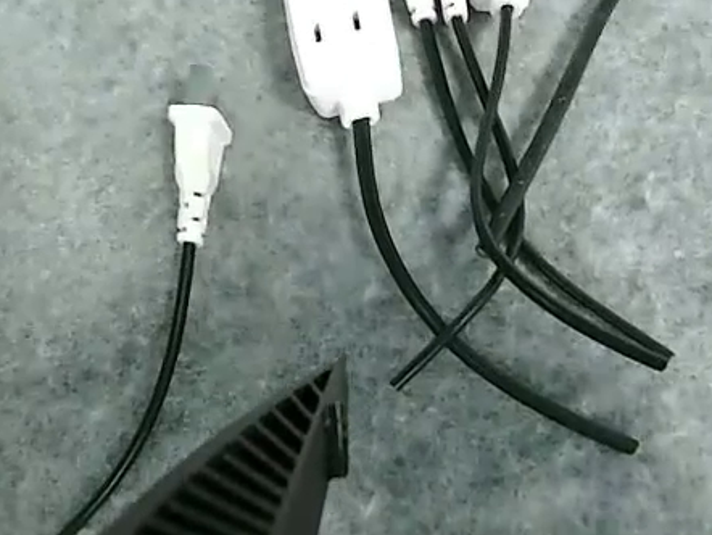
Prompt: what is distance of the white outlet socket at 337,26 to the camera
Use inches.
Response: 8 inches

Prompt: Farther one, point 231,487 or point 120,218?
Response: point 120,218

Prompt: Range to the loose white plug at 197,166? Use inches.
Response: 8 inches

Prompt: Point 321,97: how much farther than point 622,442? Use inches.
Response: 1 inch

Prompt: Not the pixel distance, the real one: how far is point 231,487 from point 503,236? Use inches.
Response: 5 inches

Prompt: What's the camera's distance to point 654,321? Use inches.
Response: 8 inches

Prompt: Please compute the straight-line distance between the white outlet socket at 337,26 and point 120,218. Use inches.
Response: 3 inches

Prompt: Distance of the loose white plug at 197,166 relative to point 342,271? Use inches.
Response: 2 inches

